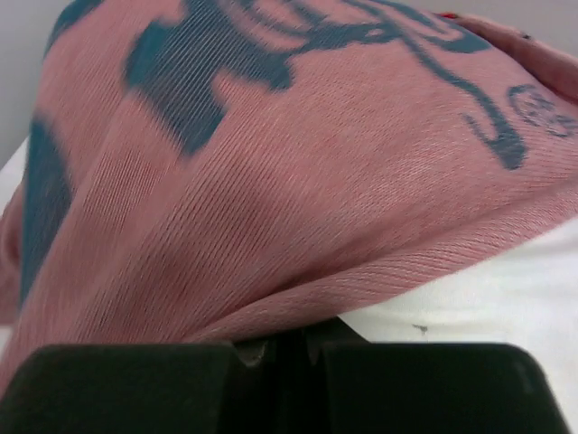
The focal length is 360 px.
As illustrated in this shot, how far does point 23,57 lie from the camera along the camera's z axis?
1.628 ft

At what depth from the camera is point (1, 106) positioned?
19.58 inches

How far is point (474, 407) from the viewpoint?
0.03 meters

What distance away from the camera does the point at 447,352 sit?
3.4cm

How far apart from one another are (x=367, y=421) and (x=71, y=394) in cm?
2.6

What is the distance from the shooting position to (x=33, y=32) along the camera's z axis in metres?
0.50

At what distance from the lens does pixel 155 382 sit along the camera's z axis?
3.2 centimetres

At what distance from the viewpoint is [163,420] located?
0.03 meters

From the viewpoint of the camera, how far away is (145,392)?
0.101ft

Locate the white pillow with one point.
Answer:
(488,289)

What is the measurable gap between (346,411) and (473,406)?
11mm

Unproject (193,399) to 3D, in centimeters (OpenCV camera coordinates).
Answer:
(-0.9, 1.6, 3.1)

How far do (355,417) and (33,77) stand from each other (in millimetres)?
658

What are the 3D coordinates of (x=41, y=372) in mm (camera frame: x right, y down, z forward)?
(-23, 14, 32)

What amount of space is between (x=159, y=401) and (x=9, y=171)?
1.762ft
